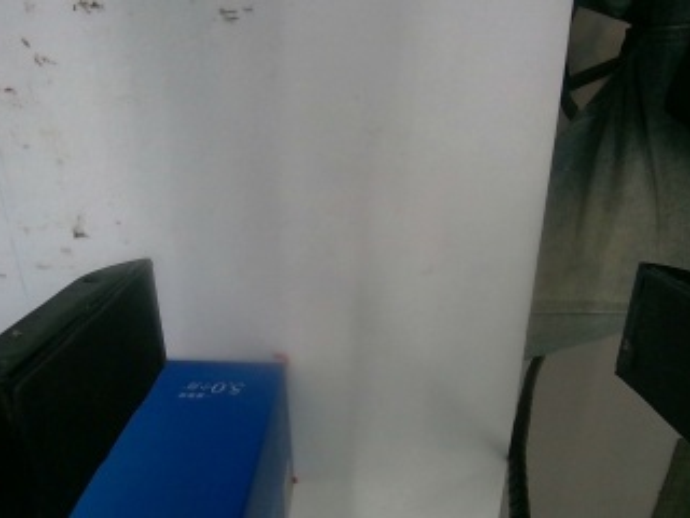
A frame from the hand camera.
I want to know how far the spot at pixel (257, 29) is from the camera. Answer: 22.5 cm
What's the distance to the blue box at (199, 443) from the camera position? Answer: 21.9 cm
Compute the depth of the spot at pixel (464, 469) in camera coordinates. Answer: 30.9 cm
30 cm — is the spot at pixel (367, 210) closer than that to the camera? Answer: yes
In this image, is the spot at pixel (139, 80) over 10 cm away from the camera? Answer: yes
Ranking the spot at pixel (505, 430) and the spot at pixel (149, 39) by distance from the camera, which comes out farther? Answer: the spot at pixel (505, 430)
